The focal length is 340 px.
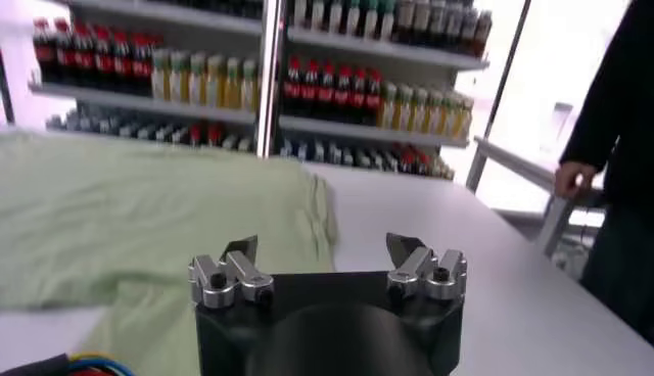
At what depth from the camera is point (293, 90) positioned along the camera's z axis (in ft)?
4.709

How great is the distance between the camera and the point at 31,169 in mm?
501

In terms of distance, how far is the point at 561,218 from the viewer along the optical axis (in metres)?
0.950

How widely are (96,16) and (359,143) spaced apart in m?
1.368

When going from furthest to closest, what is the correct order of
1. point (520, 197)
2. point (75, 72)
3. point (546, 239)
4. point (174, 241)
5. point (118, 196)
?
point (520, 197)
point (75, 72)
point (546, 239)
point (118, 196)
point (174, 241)

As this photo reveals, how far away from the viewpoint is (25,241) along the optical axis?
0.348 meters

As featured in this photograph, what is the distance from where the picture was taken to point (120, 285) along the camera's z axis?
0.314m

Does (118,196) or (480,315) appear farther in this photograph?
(118,196)

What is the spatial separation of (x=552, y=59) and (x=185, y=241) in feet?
7.834

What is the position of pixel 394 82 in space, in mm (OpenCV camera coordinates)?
(334, -571, 1763)

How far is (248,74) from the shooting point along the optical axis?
4.605 ft

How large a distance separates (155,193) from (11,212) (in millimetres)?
155

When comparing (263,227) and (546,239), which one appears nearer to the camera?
(263,227)

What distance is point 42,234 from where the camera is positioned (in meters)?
0.363

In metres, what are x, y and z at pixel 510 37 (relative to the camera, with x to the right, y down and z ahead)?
(0.957, -0.824, 1.791)

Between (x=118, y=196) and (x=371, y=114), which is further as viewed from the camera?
(x=371, y=114)

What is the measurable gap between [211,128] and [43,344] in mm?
1395

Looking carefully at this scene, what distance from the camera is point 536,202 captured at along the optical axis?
2456 millimetres

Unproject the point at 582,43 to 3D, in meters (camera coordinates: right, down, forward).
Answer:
(1.521, -0.896, 2.027)

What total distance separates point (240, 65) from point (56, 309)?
1305 mm

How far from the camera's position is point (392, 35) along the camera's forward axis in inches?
56.38

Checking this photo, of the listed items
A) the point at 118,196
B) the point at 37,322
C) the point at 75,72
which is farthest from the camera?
the point at 75,72

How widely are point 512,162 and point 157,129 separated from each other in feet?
4.925
